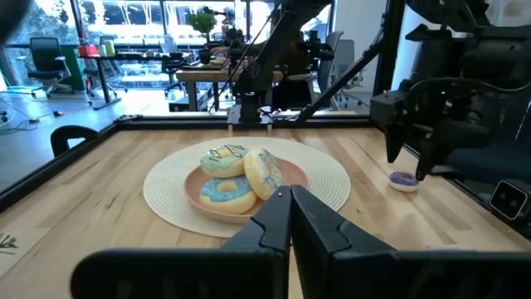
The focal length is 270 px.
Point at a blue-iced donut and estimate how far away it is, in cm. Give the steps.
Pixel: (227, 196)
Endpoints: (200, 195), (255, 195)
Apparent span = 255 − 200 = 55 px
Real span ≈ 7.7 cm
Depth = focal length × real span ÷ apparent span = 270 × 7.7 ÷ 55 = 37.8 cm
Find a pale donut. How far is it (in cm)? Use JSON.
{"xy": [260, 163], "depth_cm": 37.3}
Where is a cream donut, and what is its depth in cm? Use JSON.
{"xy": [221, 160], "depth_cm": 40.5}
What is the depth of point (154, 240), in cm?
33.8
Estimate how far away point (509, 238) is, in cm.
34.6
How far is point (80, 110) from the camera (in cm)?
373.8
